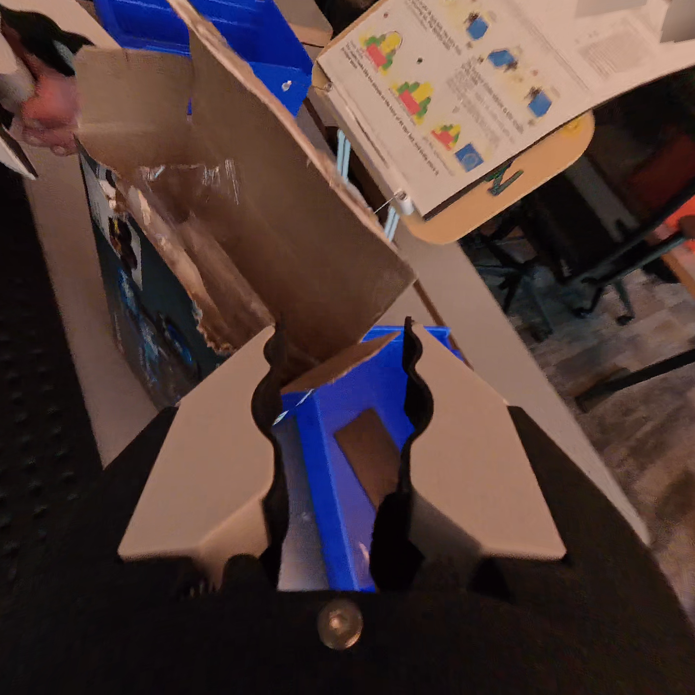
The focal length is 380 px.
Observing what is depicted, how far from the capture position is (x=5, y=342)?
36.5cm

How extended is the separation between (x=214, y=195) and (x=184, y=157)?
4.2 cm

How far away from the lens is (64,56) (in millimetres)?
254

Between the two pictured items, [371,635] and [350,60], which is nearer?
[371,635]

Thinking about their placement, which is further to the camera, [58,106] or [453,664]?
[58,106]

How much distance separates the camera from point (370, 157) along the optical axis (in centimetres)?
48.9

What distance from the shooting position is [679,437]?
2065 mm

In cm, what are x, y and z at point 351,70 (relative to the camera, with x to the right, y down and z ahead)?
(0.4, -37.1, 52.3)

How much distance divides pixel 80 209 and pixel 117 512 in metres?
0.55

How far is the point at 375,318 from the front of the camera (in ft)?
0.64

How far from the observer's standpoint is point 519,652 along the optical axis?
0.05m

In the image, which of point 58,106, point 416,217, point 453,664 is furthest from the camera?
point 416,217

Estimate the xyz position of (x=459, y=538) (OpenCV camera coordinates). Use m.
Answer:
(0.019, 0.033, 0.064)

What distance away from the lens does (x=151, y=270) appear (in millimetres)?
222

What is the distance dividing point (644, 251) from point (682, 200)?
0.31 metres

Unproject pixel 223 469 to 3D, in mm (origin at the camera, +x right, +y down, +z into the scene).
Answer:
(-25, 25, 74)

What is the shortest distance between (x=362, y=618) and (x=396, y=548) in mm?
411

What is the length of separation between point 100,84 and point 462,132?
0.40 m

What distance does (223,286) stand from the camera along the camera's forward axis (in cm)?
22.0

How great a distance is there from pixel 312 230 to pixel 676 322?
11.320 feet

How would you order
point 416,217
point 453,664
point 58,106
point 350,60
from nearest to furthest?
point 453,664
point 58,106
point 416,217
point 350,60

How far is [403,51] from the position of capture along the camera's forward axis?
50.5cm

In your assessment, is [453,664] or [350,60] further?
[350,60]
